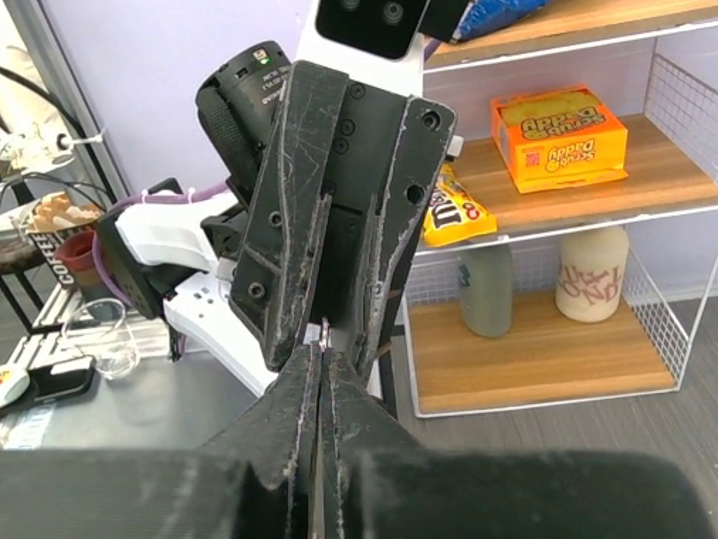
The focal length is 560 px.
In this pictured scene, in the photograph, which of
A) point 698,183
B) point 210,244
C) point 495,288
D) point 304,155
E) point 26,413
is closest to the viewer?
point 304,155

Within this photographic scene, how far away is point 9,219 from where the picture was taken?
1.161 m

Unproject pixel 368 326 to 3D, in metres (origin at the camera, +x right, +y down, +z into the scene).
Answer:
(0.003, 0.018, 0.172)

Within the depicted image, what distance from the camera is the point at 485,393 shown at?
66.3 centimetres

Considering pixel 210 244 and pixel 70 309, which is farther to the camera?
pixel 70 309

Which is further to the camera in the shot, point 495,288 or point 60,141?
point 60,141

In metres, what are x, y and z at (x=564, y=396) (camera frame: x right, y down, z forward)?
(0.238, 0.148, 0.651)

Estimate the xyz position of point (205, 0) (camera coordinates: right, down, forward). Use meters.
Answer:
(-0.159, -0.276, 0.574)

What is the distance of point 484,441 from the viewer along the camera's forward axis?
0.625 metres

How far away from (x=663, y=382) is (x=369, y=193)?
573mm

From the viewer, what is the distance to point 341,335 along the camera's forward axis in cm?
20.6

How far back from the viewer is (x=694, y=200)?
0.509m

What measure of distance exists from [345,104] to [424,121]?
0.103 feet

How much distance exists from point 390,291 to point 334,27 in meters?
0.116

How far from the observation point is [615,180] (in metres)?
0.550

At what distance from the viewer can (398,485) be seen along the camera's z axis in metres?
0.033

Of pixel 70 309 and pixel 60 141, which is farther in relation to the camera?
pixel 60 141

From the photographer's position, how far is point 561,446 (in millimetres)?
607

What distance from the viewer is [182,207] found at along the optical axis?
44.3 centimetres

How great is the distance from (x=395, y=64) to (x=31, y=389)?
2.546 feet

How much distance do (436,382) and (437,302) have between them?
0.147 metres

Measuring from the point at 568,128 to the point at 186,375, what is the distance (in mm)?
575

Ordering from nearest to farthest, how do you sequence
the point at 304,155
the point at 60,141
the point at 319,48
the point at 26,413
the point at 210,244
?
the point at 304,155 < the point at 319,48 < the point at 210,244 < the point at 26,413 < the point at 60,141
